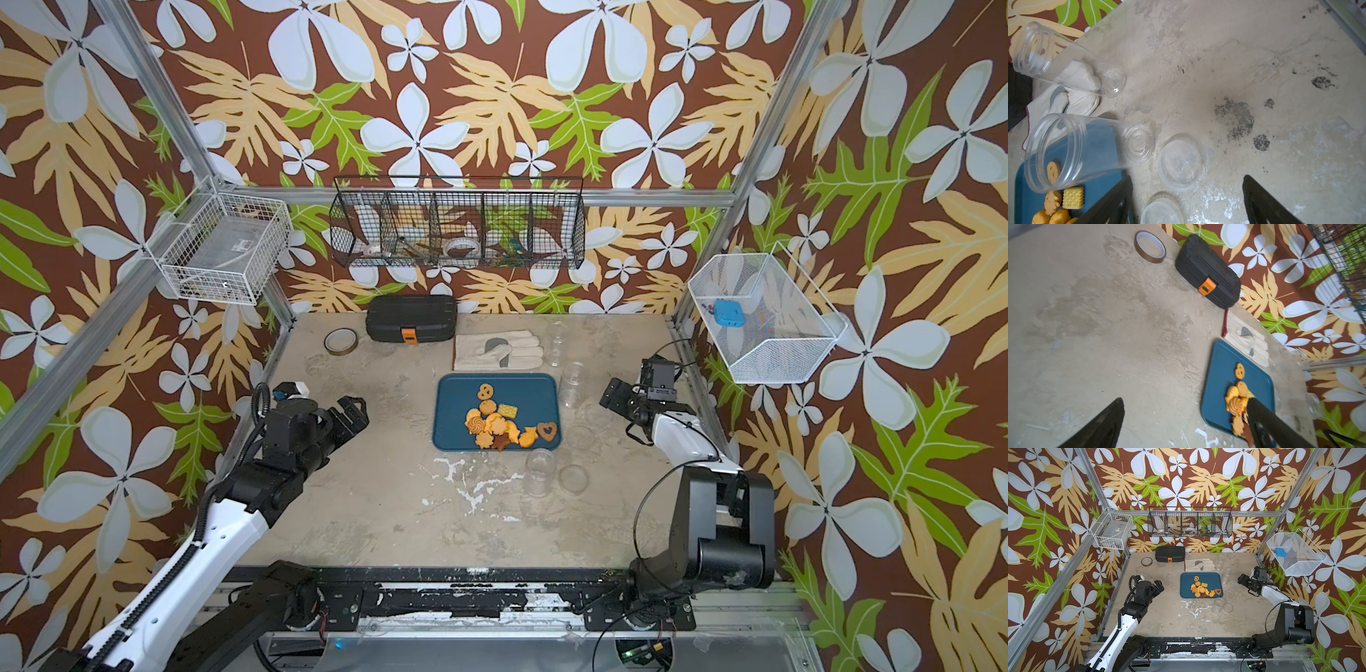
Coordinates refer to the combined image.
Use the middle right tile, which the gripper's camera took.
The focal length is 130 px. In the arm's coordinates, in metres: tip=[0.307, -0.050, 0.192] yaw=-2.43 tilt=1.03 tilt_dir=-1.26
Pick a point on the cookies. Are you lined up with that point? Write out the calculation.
Cookies: at (1236, 398)
Where the gripper would land if it went straight down: (1133, 401)
Error right in the picture ≈ 0.257 m
Error up in the picture ≈ 0.003 m
Picture right, in the arm's axes = (cos(yaw), sin(yaw)) = (cos(-2.43), sin(-2.43)) = (-0.757, -0.653)
Picture up, in the arm's axes = (-sin(yaw), cos(yaw)) = (0.653, -0.757)
Move = error right * picture right + error up * picture up = 0.257 * (-0.757, -0.653) + 0.003 * (0.653, -0.757) = (-0.193, -0.170) m
Goal = tip + move = (0.307, -0.050) + (-0.193, -0.170) = (0.114, -0.220) m
Length of the move = sqrt((-0.193)^2 + (-0.170)^2) = 0.257 m
Lined up (within 0.02 m)? 0.257 >= 0.02, so no
